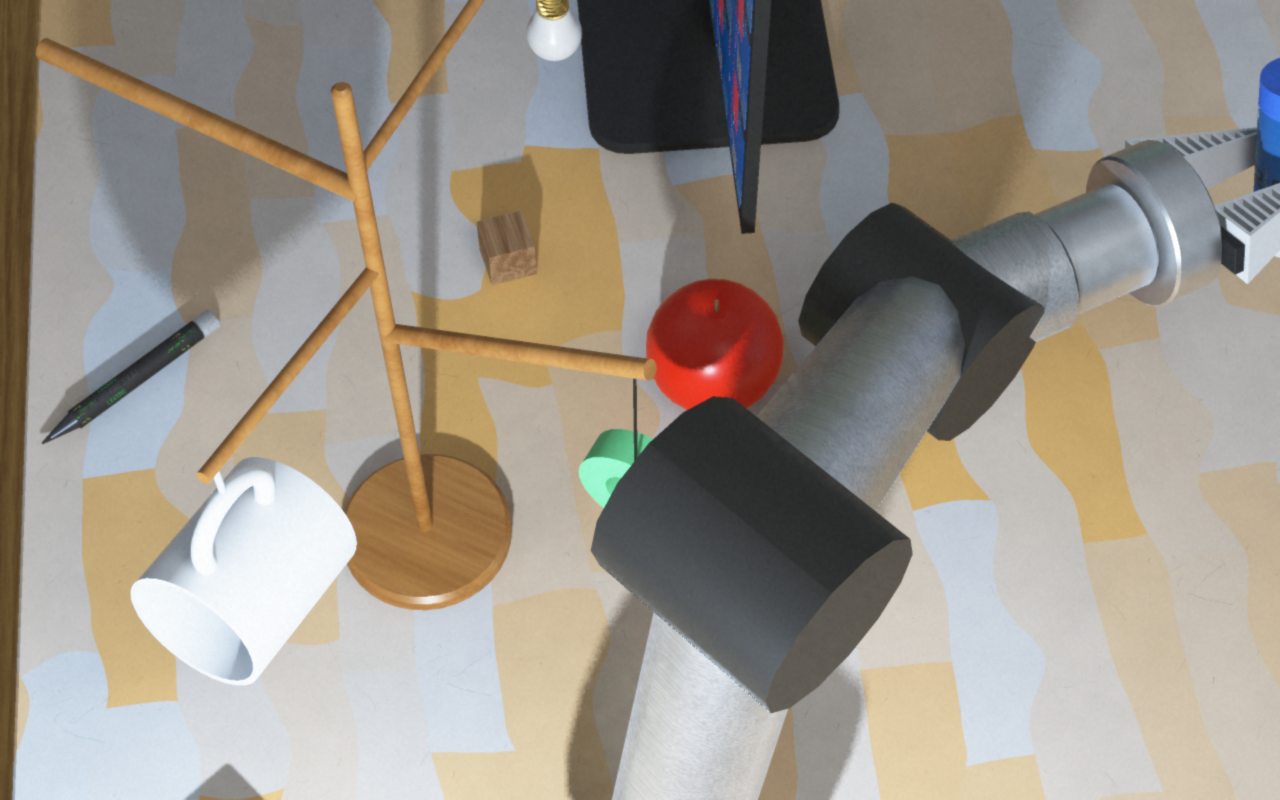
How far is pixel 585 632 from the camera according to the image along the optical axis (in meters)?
1.192

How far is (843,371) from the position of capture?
0.856 m

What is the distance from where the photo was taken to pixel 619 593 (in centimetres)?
120.5

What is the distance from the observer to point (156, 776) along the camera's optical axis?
1.146 meters

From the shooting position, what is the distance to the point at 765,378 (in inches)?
48.37

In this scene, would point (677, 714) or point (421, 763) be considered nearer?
point (677, 714)

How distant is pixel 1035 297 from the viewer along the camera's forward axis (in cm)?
98.8

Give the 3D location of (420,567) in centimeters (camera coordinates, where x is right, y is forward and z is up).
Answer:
(-12.8, 119.9, -9.7)

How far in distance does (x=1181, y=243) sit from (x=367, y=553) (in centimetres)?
49.8

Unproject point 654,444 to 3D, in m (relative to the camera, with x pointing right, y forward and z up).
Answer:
(0.005, 0.745, -0.016)

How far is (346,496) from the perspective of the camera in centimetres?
124.1

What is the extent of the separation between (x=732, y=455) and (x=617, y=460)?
11.59 inches

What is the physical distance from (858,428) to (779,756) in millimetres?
382

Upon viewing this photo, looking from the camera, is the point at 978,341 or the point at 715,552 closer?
the point at 715,552

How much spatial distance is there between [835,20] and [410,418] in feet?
1.660

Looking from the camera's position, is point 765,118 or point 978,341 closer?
point 978,341

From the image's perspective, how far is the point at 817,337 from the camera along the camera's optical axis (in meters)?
1.005
